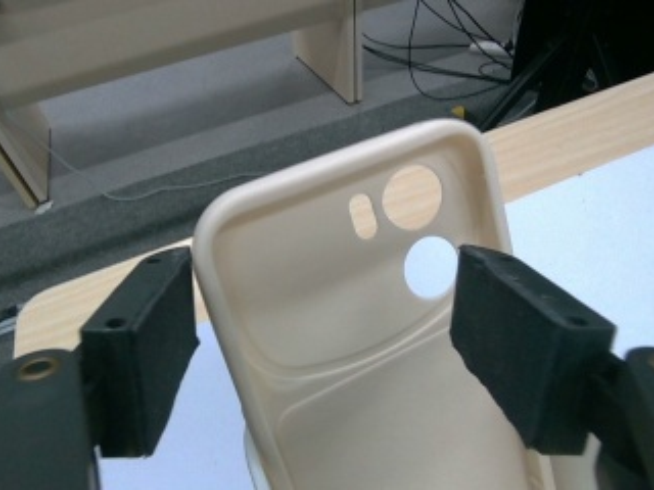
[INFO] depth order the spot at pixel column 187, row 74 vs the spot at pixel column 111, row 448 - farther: The spot at pixel column 187, row 74.
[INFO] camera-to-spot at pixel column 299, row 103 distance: 1.85 m.
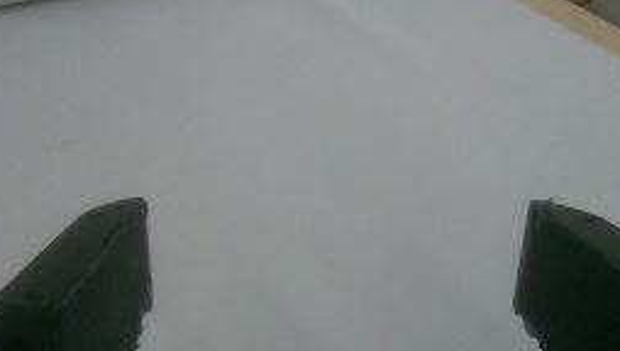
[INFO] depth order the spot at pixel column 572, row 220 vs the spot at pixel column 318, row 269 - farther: The spot at pixel column 318, row 269.
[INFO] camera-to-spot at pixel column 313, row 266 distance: 0.22 m.
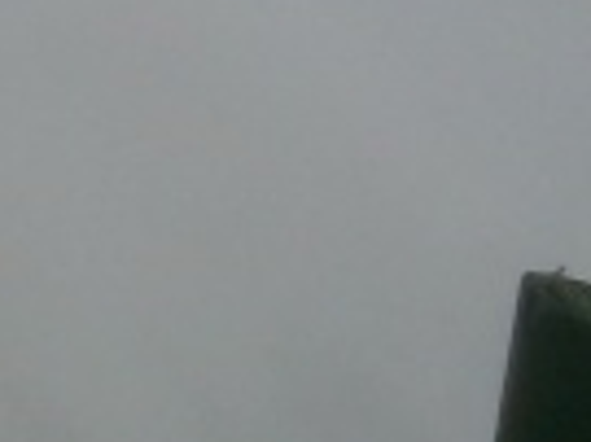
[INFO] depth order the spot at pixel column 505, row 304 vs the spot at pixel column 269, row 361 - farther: The spot at pixel column 505, row 304.
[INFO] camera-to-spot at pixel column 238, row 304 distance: 0.24 m.
